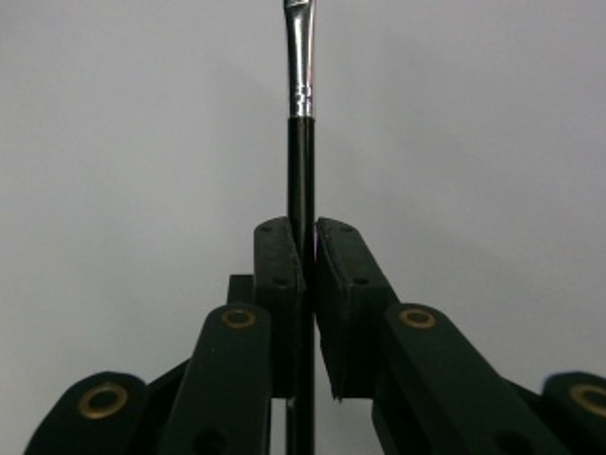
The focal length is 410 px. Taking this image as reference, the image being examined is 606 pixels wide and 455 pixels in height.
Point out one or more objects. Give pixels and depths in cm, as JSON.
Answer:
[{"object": "thin brush", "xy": [300, 114], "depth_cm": 9.1}]

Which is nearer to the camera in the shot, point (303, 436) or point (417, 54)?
point (303, 436)

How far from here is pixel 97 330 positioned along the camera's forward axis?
0.145 m

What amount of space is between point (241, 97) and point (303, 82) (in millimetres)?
89

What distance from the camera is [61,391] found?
0.140m

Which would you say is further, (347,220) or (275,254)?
(347,220)

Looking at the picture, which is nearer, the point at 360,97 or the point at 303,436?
the point at 303,436

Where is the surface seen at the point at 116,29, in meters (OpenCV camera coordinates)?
(-0.088, -0.093, 0.186)

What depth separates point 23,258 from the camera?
15.3cm

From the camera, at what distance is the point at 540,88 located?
0.574ft

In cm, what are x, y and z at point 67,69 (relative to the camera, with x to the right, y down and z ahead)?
(-10.9, -7.3, 17.9)

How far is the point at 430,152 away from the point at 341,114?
0.038m

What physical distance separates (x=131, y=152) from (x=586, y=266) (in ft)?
0.582

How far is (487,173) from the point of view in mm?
164

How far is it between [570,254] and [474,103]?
2.67 inches

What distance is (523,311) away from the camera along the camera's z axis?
14.8 cm

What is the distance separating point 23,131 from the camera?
0.558ft

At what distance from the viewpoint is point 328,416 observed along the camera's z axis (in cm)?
13.0
